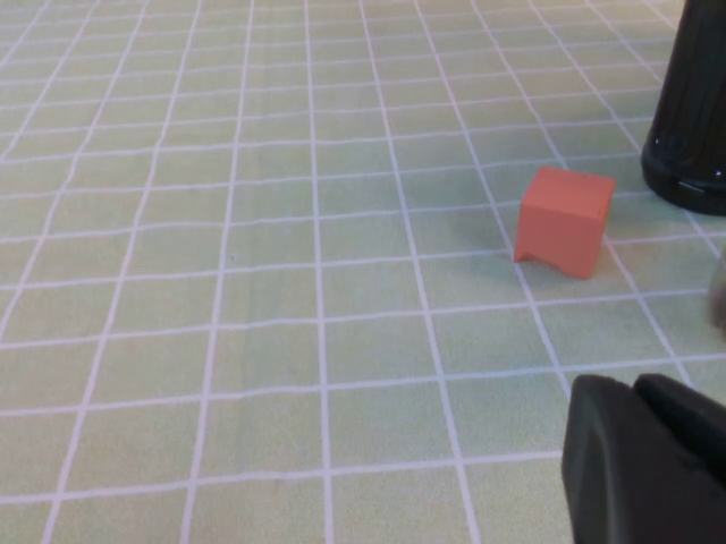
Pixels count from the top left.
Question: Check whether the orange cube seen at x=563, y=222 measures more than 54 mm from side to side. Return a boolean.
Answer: False

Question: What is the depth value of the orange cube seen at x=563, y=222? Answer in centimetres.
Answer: 30.5 cm

